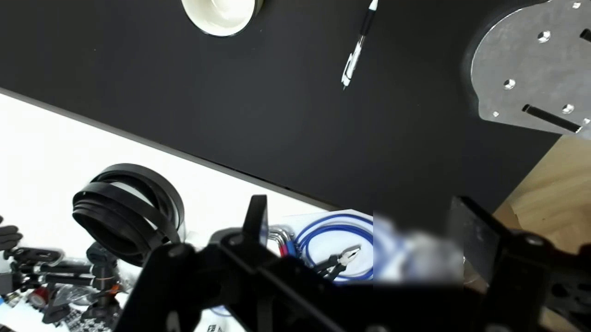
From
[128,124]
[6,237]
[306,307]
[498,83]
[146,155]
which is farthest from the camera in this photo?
[6,237]

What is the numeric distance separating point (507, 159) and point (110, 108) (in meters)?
0.704

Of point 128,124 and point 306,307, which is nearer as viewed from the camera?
point 306,307

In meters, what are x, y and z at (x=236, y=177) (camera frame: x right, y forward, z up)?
(-0.122, 0.678, -0.021)

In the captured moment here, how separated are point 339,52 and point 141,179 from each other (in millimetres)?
448

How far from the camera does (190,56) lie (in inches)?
21.17

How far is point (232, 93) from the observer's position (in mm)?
566

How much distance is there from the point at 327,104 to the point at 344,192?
0.621 feet

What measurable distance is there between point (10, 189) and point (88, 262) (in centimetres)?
24.4

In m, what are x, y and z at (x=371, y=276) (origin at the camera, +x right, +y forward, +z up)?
(0.171, 0.788, -0.255)

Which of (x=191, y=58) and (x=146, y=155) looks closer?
(x=191, y=58)

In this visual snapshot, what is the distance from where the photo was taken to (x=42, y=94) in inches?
23.52

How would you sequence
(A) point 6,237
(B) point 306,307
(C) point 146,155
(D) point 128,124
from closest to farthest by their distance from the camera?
(B) point 306,307
(D) point 128,124
(C) point 146,155
(A) point 6,237

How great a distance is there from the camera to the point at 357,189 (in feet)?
2.148

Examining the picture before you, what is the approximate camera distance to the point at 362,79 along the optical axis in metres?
0.535

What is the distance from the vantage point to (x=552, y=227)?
1.552 meters

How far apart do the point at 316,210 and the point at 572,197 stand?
136.9 cm

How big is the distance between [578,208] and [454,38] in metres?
1.458

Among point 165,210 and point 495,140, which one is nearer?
point 495,140

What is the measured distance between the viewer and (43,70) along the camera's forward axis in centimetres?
57.3

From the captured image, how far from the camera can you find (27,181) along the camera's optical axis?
72.3 cm

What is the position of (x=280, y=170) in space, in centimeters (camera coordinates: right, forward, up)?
(-3.3, 64.6, -0.6)

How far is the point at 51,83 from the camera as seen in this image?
585mm
